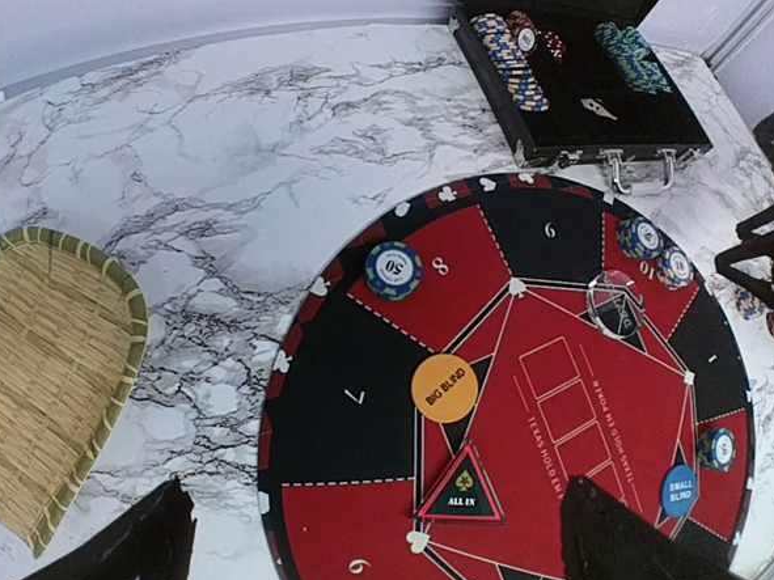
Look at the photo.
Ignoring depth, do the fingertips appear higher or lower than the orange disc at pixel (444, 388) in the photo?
Lower

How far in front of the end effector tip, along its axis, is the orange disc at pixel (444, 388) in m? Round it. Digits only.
0.18

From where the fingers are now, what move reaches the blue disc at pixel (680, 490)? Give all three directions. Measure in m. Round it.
right 0.27, down 0.20 and forward 0.13

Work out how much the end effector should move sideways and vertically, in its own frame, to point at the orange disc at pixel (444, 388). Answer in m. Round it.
right 0.05 and down 0.11

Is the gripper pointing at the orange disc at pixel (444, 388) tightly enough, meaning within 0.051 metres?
No

